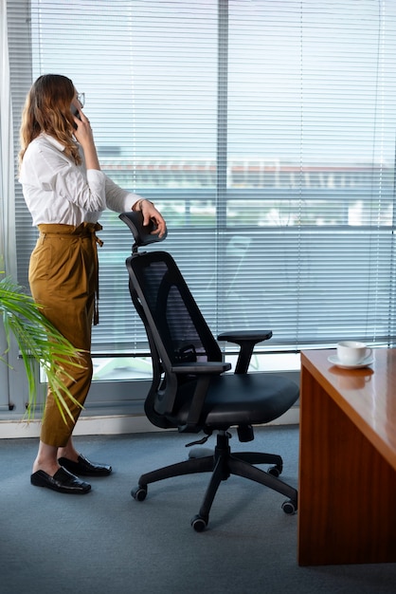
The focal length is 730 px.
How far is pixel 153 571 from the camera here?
2.34 m

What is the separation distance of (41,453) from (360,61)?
2.44 meters

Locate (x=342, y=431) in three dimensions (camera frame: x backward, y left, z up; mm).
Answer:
(-2316, -460, -427)

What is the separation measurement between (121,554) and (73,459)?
81 centimetres

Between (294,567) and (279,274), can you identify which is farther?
(279,274)

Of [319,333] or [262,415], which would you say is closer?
[262,415]

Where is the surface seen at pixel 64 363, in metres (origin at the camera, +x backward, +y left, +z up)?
(-2.98, 0.55, -0.27)

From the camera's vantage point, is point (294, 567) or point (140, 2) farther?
point (140, 2)

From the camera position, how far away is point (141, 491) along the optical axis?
288 centimetres

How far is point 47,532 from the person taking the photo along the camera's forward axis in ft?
8.63

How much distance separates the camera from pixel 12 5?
3.41 meters

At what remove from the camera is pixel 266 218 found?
3.73 meters

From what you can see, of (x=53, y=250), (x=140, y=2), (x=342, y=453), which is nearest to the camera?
(x=342, y=453)

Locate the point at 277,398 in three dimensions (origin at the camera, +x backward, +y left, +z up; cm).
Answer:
(-268, -29, -37)

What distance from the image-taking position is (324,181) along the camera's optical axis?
3.74 m

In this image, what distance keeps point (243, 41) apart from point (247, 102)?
29 centimetres

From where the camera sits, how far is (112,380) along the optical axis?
147 inches

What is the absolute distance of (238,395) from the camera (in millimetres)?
2703

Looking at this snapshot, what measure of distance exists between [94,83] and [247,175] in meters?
0.88

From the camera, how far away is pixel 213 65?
141 inches

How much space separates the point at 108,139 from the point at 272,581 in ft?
7.27

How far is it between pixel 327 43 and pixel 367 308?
4.49ft

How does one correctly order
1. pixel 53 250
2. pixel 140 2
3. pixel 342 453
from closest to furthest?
pixel 342 453 → pixel 53 250 → pixel 140 2
